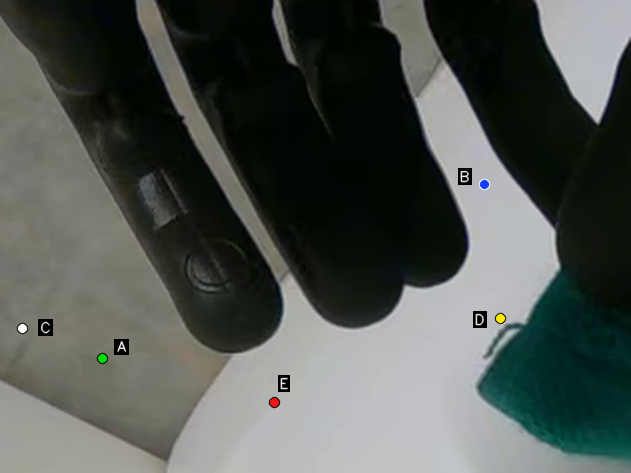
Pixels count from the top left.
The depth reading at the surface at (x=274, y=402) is 48.0 centimetres.
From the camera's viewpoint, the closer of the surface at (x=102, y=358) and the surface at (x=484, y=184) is the surface at (x=484, y=184).
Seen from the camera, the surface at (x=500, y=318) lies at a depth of 29.9 centimetres.
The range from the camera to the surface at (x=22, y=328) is 63.4 centimetres.
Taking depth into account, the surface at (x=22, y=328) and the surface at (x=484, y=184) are 40.1 centimetres apart.
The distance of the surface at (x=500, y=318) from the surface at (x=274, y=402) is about 21.6 centimetres.
